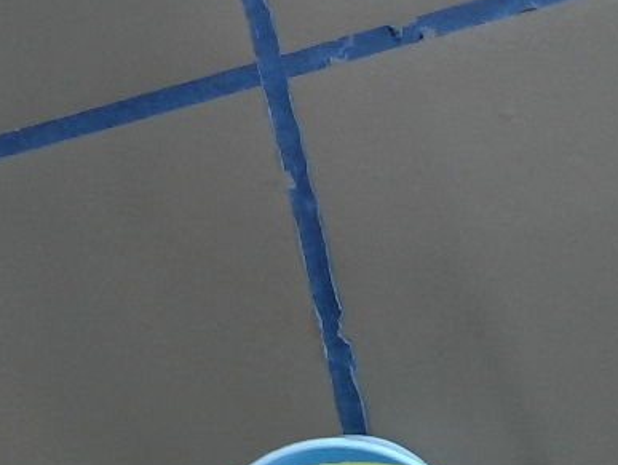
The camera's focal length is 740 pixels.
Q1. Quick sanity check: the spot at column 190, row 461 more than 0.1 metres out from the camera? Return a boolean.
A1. True

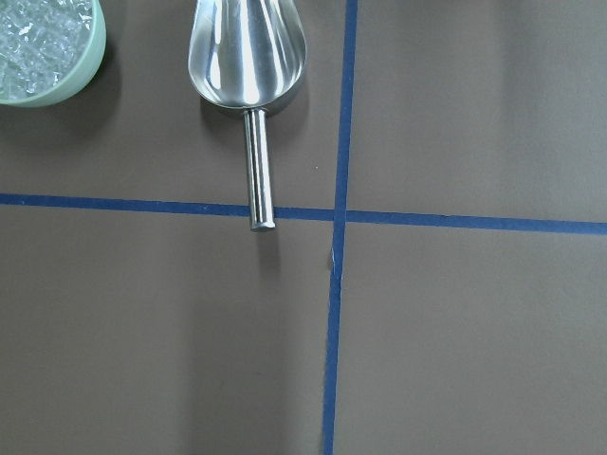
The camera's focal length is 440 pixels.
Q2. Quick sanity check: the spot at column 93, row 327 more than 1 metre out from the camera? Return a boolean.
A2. False

